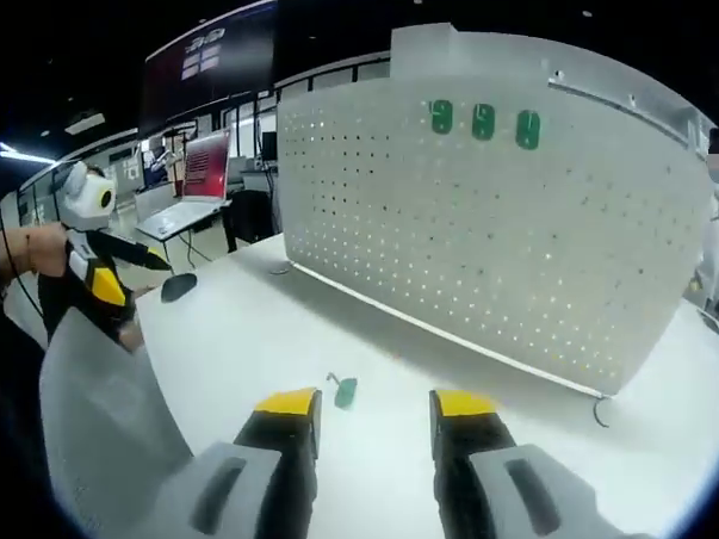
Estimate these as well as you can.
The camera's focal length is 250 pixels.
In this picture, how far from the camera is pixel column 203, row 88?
Its depth is about 49.3 cm.
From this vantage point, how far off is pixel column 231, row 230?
Close to 88.8 cm.
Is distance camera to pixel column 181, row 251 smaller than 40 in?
No.
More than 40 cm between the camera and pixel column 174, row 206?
Yes.
